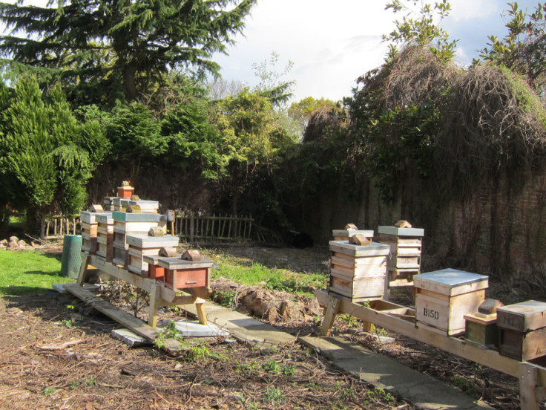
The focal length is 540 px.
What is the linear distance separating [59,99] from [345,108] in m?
8.60

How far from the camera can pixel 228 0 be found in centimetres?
1896

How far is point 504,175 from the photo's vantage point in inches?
445

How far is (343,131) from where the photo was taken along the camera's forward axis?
15757 millimetres

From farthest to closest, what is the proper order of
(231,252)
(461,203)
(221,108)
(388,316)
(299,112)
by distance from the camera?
(299,112) → (221,108) → (231,252) → (461,203) → (388,316)

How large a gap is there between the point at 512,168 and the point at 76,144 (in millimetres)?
11221

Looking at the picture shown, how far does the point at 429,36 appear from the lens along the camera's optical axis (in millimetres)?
14266

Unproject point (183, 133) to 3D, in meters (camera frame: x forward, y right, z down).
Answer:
(16.05, -2.70, -2.16)

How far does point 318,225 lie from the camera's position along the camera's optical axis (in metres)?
17.9

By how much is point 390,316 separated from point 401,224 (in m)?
2.54

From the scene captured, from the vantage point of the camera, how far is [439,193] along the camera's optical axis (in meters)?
12.8

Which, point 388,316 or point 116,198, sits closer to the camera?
point 388,316

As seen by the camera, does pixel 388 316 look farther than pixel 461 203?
No

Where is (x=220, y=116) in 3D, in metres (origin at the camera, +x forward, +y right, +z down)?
(17.60, -1.73, -2.92)

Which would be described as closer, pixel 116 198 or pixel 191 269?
pixel 191 269

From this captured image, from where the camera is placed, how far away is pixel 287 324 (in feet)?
25.1

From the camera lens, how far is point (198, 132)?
16.2 m

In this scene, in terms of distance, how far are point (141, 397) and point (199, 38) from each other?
15647 millimetres

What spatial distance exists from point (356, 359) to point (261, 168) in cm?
1221

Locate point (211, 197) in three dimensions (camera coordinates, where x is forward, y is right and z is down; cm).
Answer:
(1779, -206, -24)

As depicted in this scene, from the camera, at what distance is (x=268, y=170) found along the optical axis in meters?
17.9

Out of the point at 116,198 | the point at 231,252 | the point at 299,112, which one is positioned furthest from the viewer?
the point at 299,112

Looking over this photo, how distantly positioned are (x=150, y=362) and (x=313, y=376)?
5.76 feet
